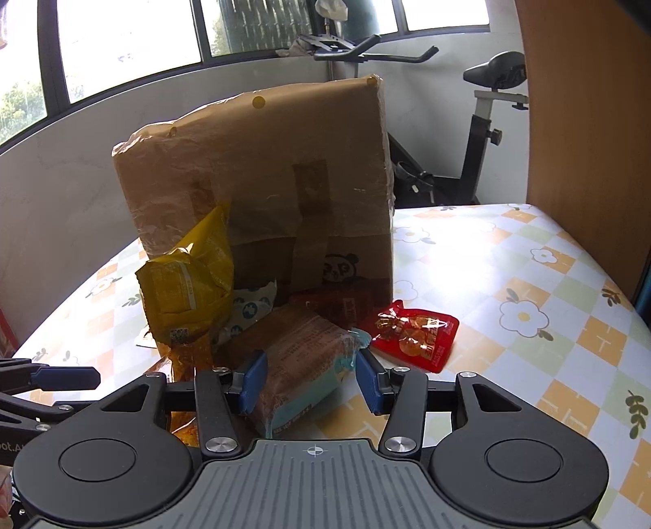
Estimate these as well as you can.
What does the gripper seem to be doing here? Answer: Handling packaged snacks near a paper bag
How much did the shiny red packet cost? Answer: I can't tell its price from the photo.
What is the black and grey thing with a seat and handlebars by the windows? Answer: It's an exercise bike.
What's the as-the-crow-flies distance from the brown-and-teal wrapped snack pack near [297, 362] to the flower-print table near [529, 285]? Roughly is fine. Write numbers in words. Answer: Eleven inches.
